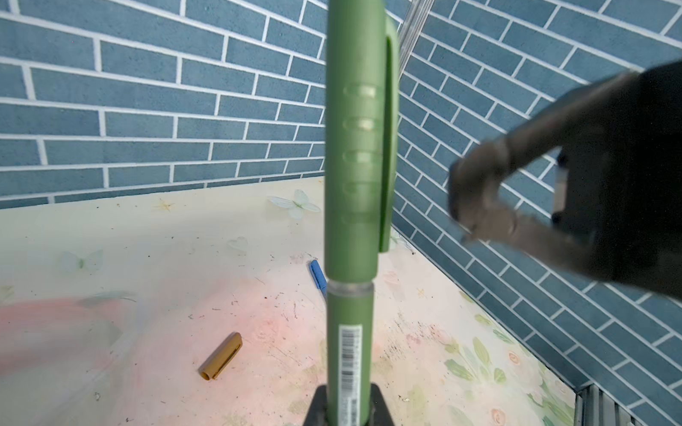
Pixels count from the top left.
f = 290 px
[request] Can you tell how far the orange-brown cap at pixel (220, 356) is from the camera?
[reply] approximately 325 mm
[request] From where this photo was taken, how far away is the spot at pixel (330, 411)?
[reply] approximately 71 mm
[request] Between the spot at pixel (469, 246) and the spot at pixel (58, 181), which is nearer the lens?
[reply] the spot at pixel (58, 181)
